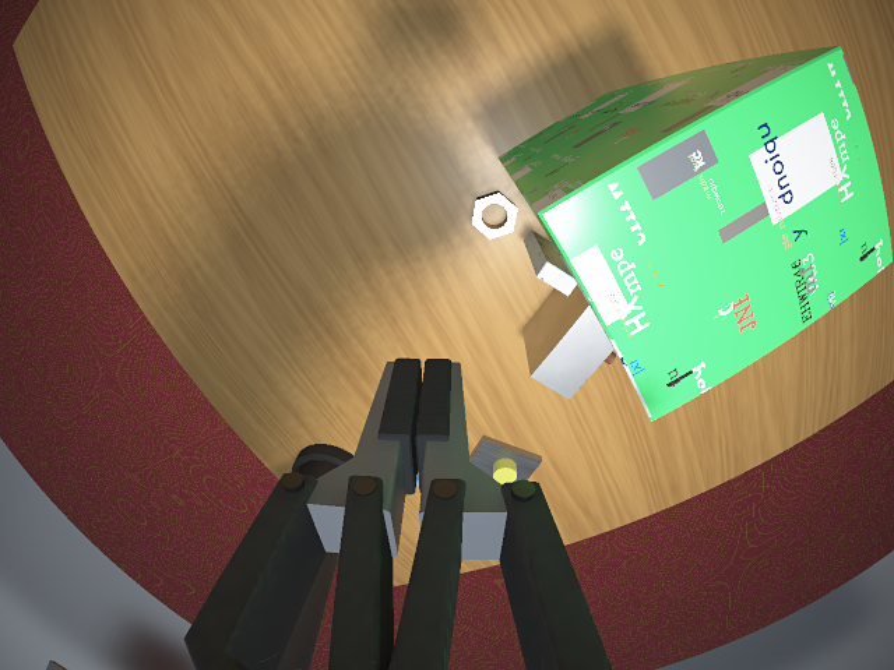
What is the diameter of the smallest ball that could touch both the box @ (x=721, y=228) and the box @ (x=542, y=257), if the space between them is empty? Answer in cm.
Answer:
0.5 cm.
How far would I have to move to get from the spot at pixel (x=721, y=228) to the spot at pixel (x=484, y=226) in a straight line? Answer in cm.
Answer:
24.0 cm.
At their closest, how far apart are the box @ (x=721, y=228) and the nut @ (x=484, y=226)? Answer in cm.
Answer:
0.9 cm.
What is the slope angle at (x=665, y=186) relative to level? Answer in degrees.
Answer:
0 degrees.
